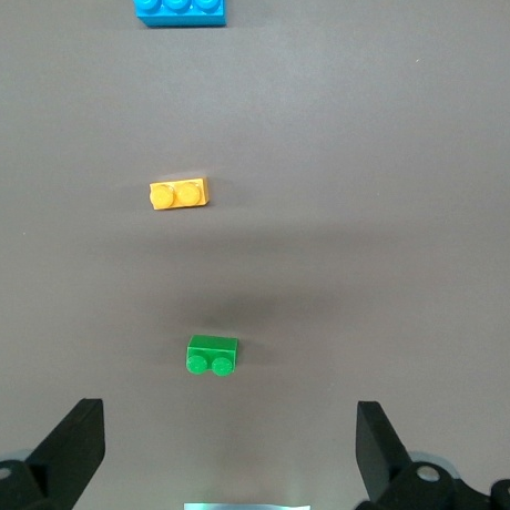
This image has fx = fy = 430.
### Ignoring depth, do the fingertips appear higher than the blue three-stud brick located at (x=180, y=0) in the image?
no

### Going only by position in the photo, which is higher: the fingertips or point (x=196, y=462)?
the fingertips

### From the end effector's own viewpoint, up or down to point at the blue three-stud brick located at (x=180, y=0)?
up

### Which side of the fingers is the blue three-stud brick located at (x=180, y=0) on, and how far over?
left: 71 mm

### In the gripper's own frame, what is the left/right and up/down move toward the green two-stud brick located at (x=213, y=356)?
left: 50 mm / down: 110 mm

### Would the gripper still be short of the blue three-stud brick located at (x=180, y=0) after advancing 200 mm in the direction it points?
yes

